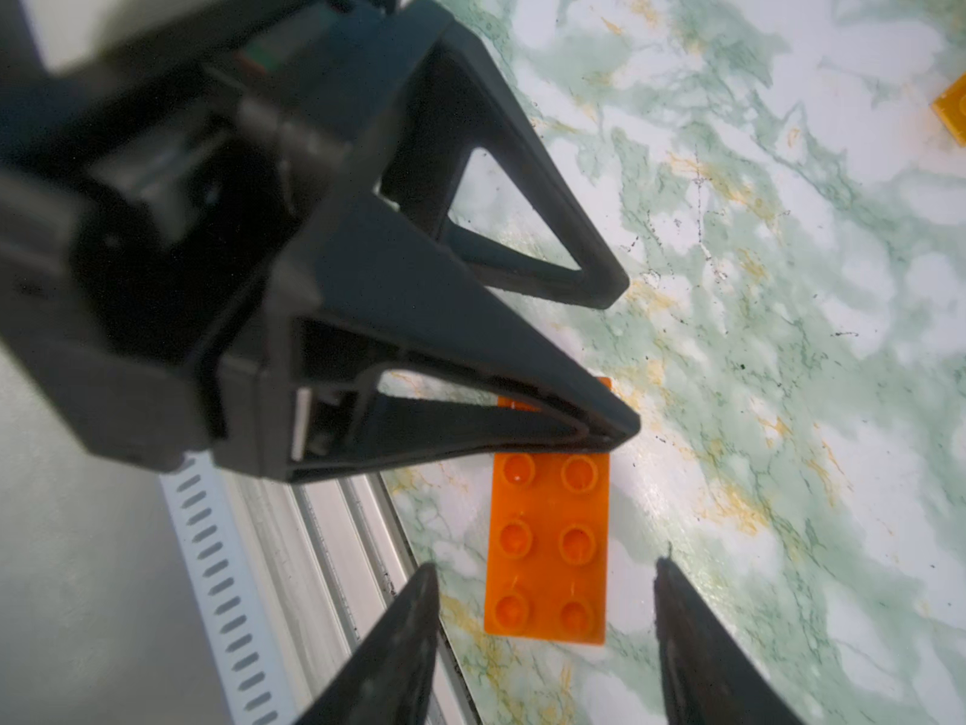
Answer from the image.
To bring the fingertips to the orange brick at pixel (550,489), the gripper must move 1 mm left, 11 mm up and 18 mm forward.
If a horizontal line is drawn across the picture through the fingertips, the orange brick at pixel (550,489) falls above it.
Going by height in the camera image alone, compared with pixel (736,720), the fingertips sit higher.
